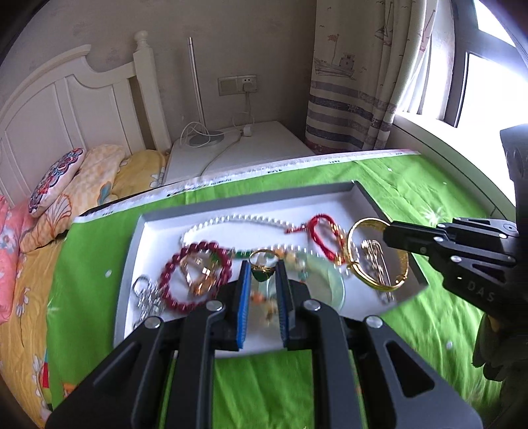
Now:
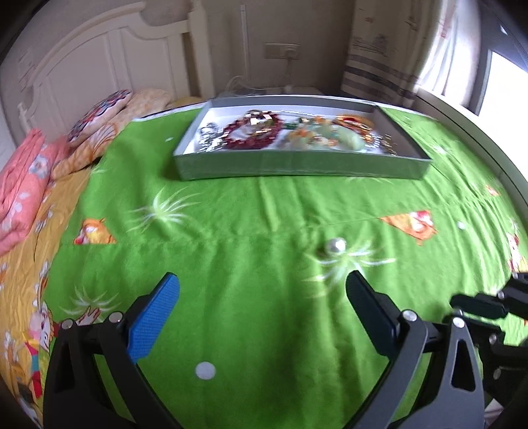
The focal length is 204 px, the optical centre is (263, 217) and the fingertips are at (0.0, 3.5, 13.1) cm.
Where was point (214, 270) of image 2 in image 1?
out of view
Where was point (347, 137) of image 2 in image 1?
[321, 269]
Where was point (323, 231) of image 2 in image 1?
[288, 424]
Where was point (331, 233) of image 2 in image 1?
[296, 425]
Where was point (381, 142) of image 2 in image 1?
[366, 259]
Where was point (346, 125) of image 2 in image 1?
[317, 236]
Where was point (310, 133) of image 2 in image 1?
[266, 301]
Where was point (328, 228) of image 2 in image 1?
[293, 420]
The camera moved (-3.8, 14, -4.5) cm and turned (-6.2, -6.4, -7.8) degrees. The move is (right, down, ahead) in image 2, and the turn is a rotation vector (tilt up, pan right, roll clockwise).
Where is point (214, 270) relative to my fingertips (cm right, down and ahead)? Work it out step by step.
Same point in image 1: out of view, so can't triangulate
Depth by eye ≈ 13.8 cm
Right of the camera ≈ -3.5 cm
Down from the camera ≈ 3.8 cm
Offset = (right, down, depth) − fingertips = (-3.5, 3.8, 13.8) − (0.0, 3.5, 13.1) = (-3.5, 0.3, 0.7) cm
Between the fingers? maybe
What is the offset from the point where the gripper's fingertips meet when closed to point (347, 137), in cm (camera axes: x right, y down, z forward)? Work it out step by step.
Same point in image 1: (321, 269)
Lens distortion: too large to triangulate
Depth by eye ≈ 22.7 cm
Right of the camera ≈ 10.7 cm
Down from the camera ≈ -10.1 cm
Offset = (right, down, depth) − fingertips = (10.7, -10.1, 22.7) − (0.0, 3.5, 13.1) = (10.7, -13.6, 9.6) cm
Between the fingers? no
